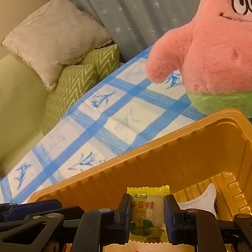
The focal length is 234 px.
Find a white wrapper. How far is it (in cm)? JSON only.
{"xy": [203, 198], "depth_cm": 23.5}
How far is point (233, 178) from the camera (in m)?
0.245
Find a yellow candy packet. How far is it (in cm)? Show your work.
Position in the image: (148, 209)
Opposite edges: (147, 186), (151, 242)
Size in the image = √((151 - 147)² + (242 - 186)²) = 56 px
Real size ≈ 3.4 cm
Distance from the camera = focal length · real size / size in the image = 234 · 3.4 / 56 = 14.2 cm
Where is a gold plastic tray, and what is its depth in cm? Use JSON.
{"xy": [148, 147], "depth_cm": 24.0}
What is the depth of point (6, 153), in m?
1.105
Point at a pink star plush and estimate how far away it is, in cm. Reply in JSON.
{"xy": [235, 53], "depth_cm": 20.9}
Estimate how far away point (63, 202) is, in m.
0.264
